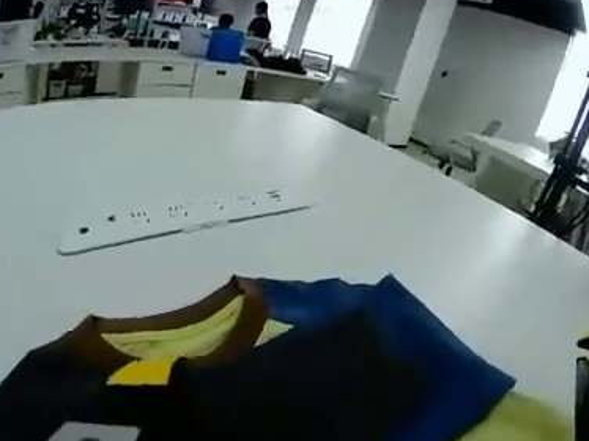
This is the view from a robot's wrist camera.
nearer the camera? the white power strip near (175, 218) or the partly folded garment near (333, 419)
In the depth comparison of the white power strip near (175, 218) and the partly folded garment near (333, 419), the closer one is the partly folded garment.
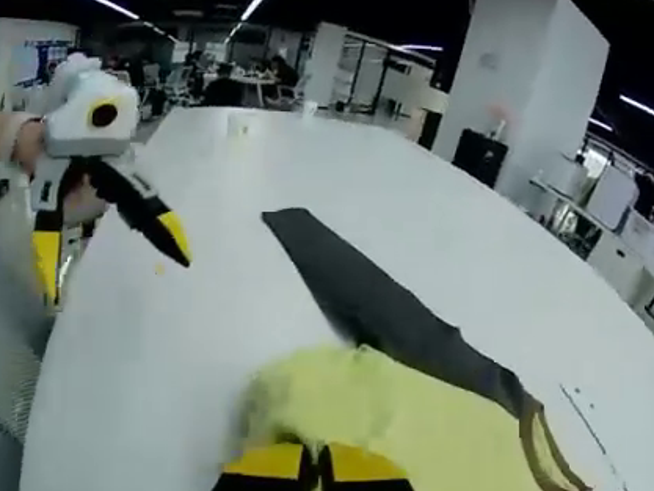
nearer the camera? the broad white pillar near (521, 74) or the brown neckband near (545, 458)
In the depth comparison of the broad white pillar near (521, 74) and the brown neckband near (545, 458), the closer one is the brown neckband.
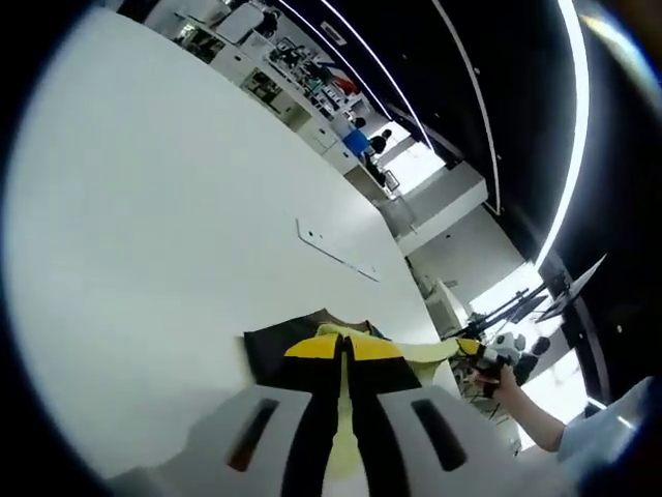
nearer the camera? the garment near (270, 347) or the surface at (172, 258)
In the depth comparison of the garment near (270, 347) and the surface at (172, 258), the closer one is the surface at (172, 258).
